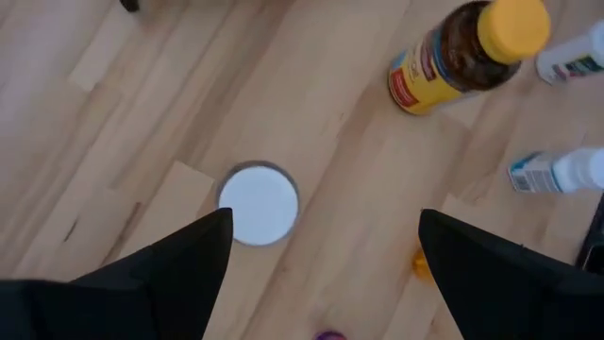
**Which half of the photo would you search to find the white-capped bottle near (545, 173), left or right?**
Right.

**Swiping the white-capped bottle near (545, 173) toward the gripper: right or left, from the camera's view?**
Left.

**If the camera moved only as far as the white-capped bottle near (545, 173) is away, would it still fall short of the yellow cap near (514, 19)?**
No.

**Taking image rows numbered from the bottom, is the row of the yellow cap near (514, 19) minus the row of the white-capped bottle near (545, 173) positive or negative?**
Positive.

